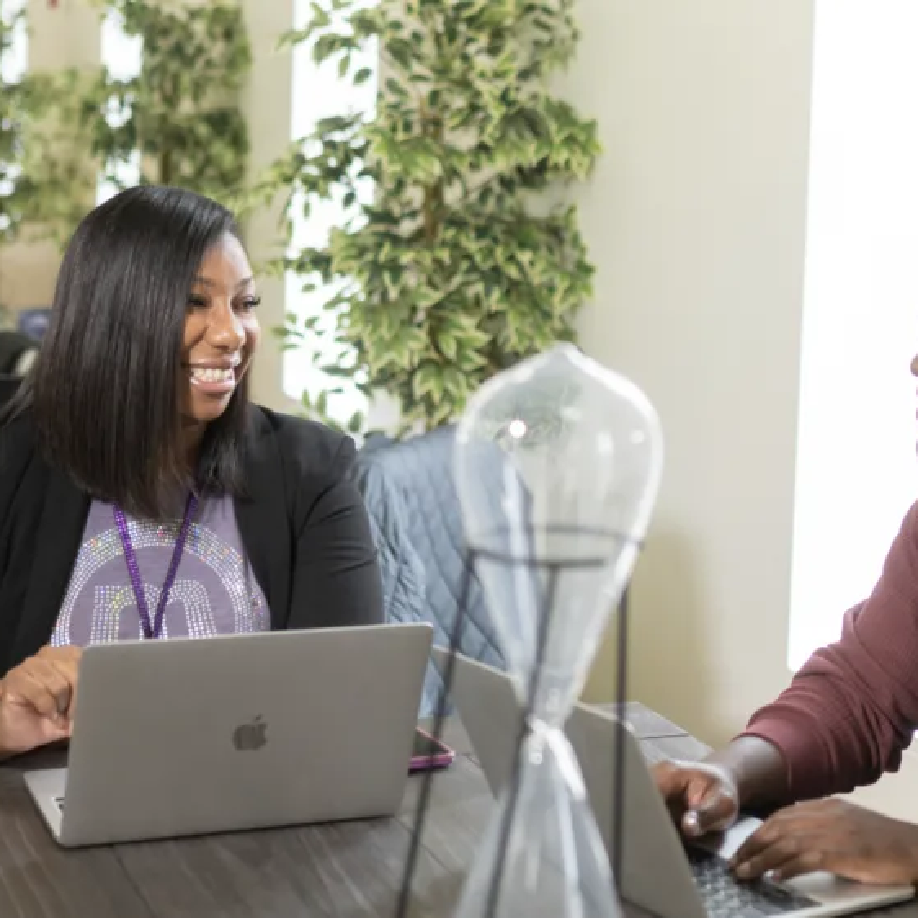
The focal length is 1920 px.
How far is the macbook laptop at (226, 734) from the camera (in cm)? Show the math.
Endpoints: (24, 775), (414, 739)
Actual size ≈ 35.7 cm
Size in pixels = √((414 - 24)² + (775 - 739)²) = 392 px
Depth = focal length × actual size / size in pixels = 1920 × 35.7 / 392 = 174.9 cm
